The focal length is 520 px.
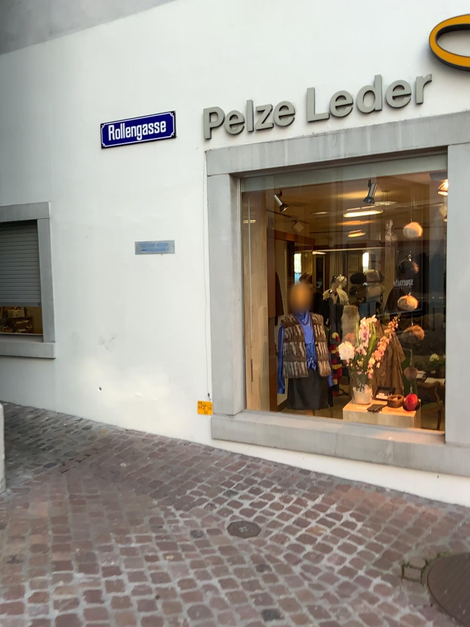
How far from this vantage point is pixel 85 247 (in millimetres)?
4652

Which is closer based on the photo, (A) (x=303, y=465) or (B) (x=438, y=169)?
(B) (x=438, y=169)

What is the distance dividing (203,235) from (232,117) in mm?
906

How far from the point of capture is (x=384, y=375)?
4422 mm

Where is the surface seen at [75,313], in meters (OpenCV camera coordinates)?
(-1.46, 0.02, 4.76)

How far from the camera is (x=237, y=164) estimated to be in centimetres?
395

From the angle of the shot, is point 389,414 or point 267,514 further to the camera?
point 389,414

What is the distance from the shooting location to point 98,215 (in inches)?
180

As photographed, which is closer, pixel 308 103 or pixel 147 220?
pixel 308 103

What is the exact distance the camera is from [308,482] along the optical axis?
3.62 metres

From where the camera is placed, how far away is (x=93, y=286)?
4648mm

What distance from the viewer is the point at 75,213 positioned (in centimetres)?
467

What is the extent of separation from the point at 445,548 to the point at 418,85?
9.10ft

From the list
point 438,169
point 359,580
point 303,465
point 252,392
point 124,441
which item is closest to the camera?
point 359,580

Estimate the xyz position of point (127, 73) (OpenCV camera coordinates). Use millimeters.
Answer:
(-901, -1973, 4316)

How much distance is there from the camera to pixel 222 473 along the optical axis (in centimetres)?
375

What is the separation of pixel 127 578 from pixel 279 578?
0.72 metres

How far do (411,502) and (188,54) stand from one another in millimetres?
3643

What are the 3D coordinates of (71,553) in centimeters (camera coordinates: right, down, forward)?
(-81, 118, 255)

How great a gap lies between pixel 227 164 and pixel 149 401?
2081 millimetres

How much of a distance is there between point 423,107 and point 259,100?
1.16m

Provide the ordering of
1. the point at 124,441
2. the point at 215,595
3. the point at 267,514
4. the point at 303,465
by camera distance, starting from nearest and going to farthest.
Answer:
the point at 215,595, the point at 267,514, the point at 303,465, the point at 124,441

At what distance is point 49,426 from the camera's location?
453 cm
